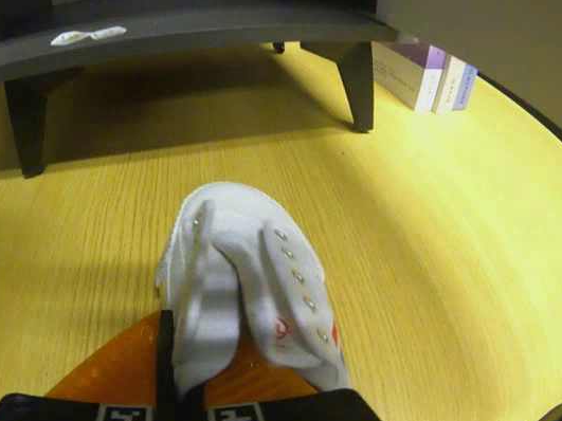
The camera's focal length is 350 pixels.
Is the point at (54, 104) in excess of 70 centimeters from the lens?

Nope.

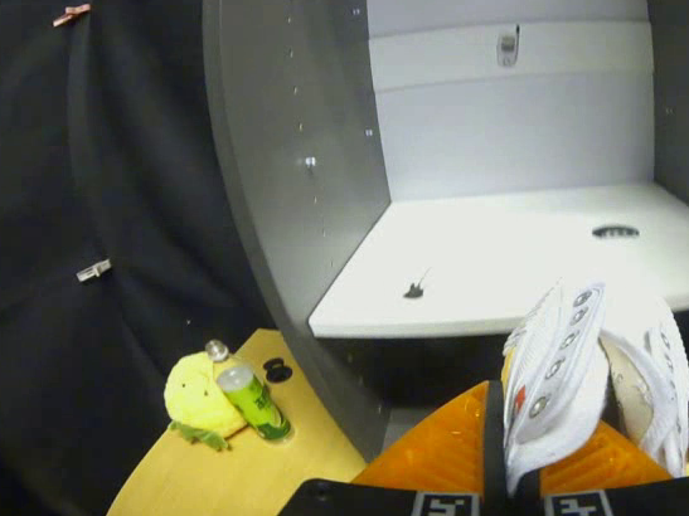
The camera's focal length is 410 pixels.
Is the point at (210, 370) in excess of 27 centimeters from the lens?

Yep.

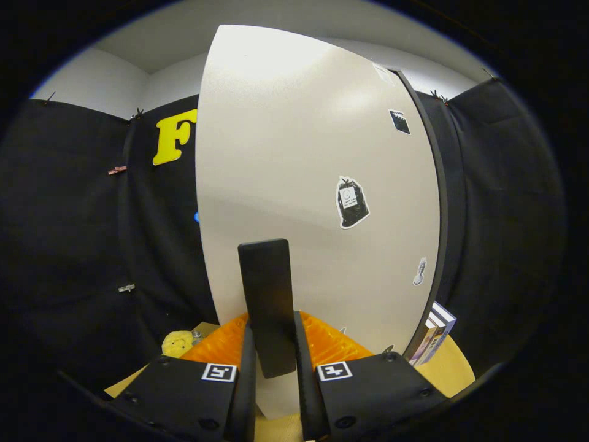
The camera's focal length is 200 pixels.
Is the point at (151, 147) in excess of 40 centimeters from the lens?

Yep.

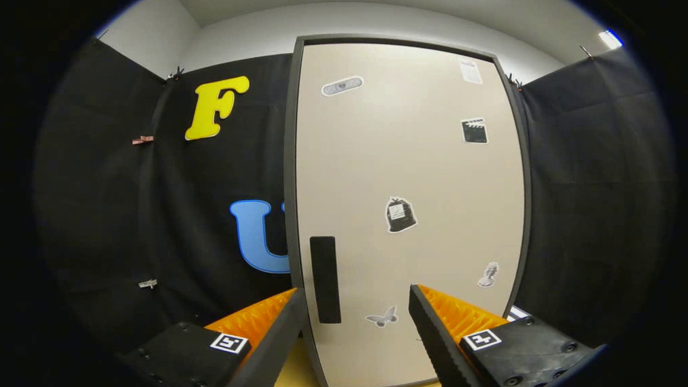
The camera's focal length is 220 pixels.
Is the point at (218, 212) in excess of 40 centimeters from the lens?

Yep.

